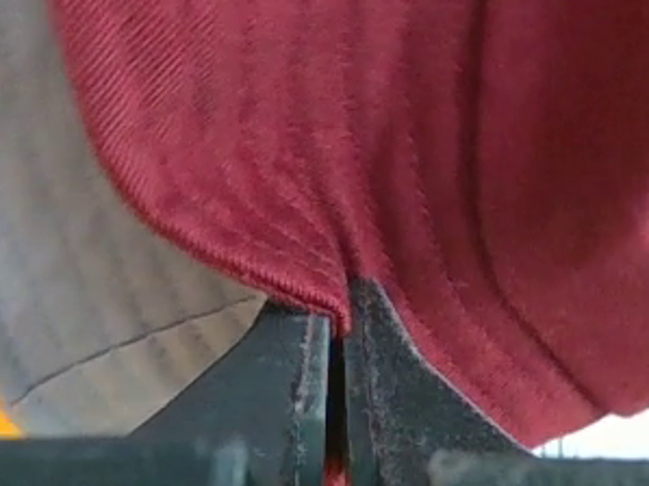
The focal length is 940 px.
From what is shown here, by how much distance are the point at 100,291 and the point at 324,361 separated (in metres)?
0.044

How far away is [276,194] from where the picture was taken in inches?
4.95

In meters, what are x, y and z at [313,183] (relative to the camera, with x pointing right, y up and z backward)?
(-0.001, 0.008, -0.129)

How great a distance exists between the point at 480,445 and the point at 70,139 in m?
0.070

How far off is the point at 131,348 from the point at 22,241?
0.91 inches

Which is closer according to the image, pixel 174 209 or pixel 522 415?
pixel 174 209

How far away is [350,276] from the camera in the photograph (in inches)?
5.27

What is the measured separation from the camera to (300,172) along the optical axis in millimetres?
127

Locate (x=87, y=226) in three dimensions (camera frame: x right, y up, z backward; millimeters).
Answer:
(-33, 2, -130)

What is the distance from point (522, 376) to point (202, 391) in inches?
2.94

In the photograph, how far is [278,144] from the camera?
125 millimetres

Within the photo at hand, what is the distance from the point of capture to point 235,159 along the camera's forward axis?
0.122 meters

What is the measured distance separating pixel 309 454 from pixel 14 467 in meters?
0.044

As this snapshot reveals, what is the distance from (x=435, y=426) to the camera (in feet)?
0.278

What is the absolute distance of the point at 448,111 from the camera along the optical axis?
0.441 ft

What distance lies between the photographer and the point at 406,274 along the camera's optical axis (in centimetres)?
14.0

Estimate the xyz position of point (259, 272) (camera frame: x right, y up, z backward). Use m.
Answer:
(-0.008, -0.004, -0.122)

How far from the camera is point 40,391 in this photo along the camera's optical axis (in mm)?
144

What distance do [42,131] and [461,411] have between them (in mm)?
67
